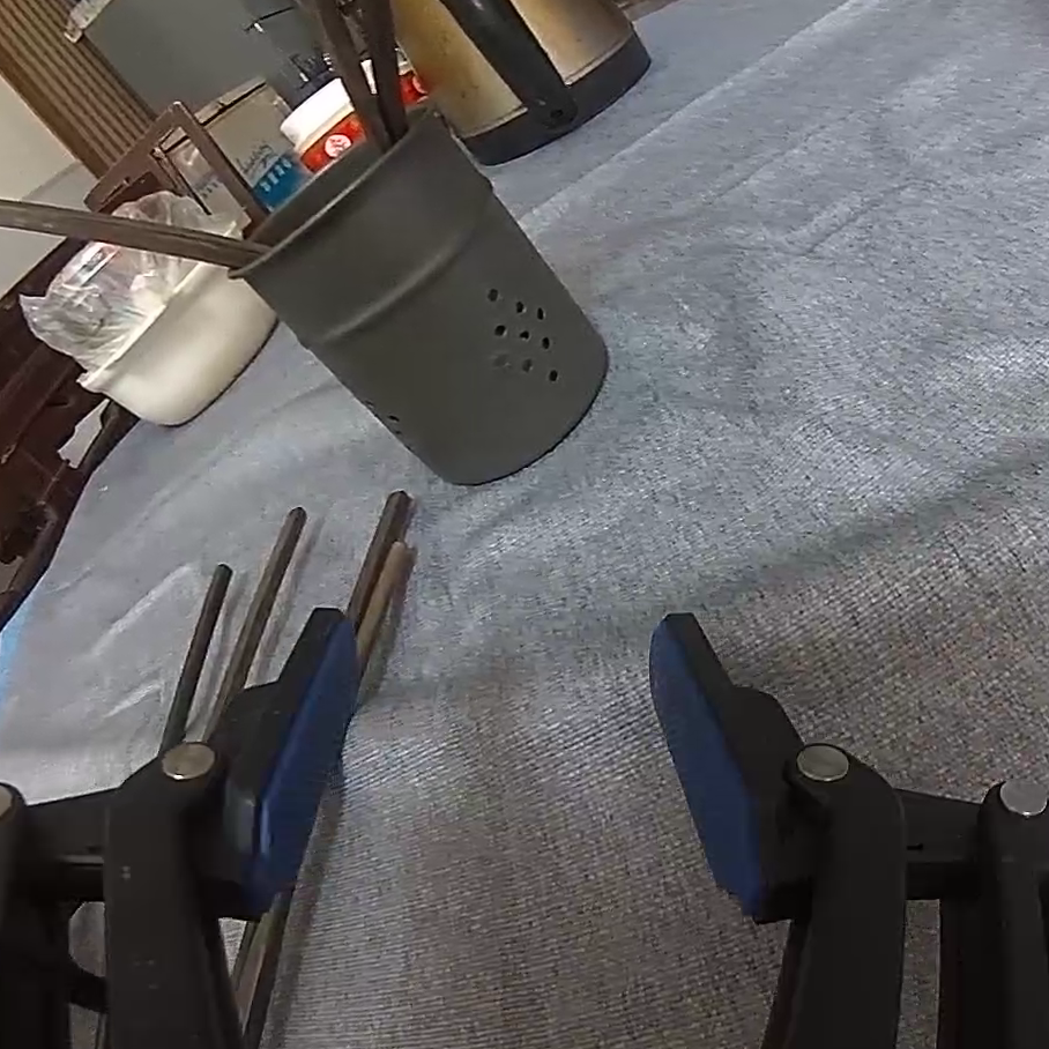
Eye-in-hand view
The grey perforated utensil holder — how wide is it in reality (cm)? About 6.9 cm
Tell me how far into the scene the grey cloth sits, measured from the camera. Use cm. About 14.8 cm
How far into the scene is the brass kettle, counting from the camera (cm)? About 36.2 cm
Please report the distance between the lens and the grey perforated utensil holder. Use cm. About 18.4 cm
